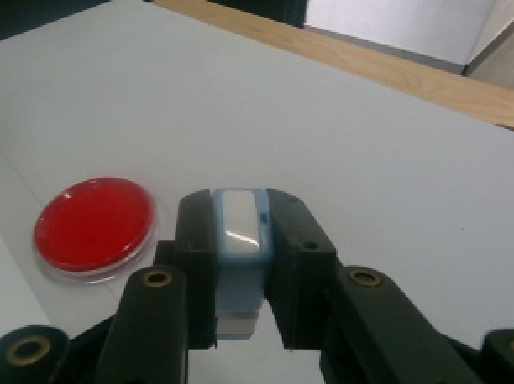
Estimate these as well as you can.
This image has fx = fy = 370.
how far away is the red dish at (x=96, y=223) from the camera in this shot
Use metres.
About 0.233 m.
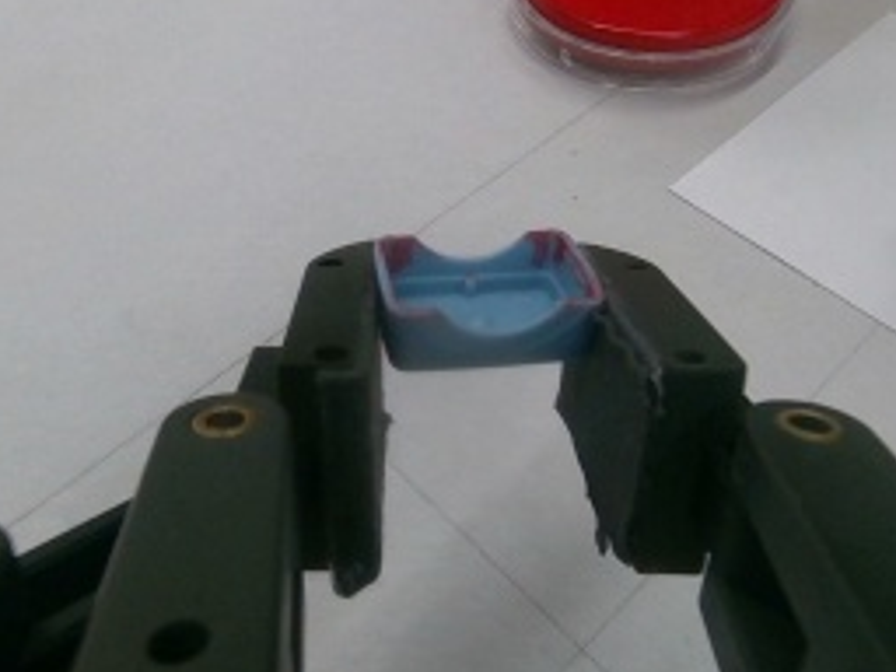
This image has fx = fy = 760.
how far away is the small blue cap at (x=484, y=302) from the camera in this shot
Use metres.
About 0.084 m.
